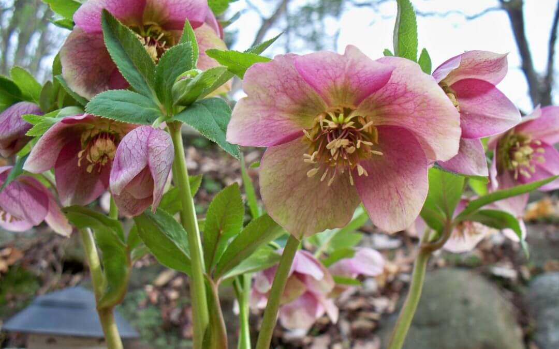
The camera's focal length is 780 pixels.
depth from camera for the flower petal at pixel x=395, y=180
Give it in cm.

About 24.5 centimeters from the camera.

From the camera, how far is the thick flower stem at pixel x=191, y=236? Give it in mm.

I'd estimate 262 millimeters.

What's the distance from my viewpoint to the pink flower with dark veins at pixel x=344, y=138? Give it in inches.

Estimated at 9.9 inches.

